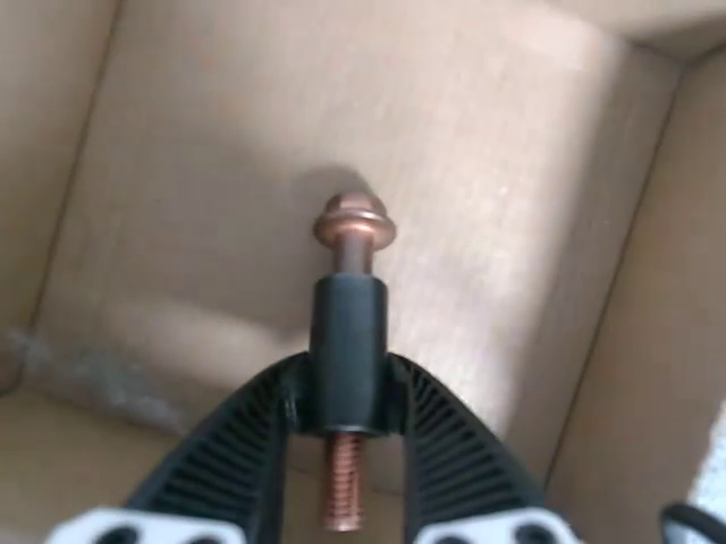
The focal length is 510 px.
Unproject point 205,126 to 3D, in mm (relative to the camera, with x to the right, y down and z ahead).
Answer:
(-44, -38, 132)

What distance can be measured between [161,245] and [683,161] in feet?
0.446

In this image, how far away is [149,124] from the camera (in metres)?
0.131

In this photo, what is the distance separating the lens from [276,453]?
0.302ft

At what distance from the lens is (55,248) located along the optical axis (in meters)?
0.132

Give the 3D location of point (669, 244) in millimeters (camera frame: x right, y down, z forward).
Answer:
(73, -7, 127)

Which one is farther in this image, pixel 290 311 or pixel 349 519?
pixel 290 311

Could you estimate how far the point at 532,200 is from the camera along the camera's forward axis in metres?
0.138

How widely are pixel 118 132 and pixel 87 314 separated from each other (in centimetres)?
4.8

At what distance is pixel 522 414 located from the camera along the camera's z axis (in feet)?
0.471

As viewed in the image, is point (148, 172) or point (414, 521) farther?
point (148, 172)

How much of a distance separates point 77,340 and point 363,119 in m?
0.095

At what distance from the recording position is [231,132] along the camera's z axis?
132 millimetres

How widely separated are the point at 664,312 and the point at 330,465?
86 millimetres

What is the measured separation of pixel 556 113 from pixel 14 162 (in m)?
0.128

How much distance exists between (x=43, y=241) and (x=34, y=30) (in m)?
0.050

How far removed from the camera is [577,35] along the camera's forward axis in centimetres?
13.5

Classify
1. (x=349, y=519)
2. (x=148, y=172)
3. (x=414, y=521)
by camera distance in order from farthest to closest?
(x=148, y=172) → (x=349, y=519) → (x=414, y=521)

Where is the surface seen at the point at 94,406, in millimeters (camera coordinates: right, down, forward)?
(-75, 35, 136)

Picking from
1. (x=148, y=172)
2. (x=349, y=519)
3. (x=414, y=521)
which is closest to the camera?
(x=414, y=521)

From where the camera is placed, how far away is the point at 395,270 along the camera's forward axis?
0.452ft

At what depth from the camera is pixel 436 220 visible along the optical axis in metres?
0.137

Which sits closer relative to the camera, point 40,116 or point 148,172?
point 40,116
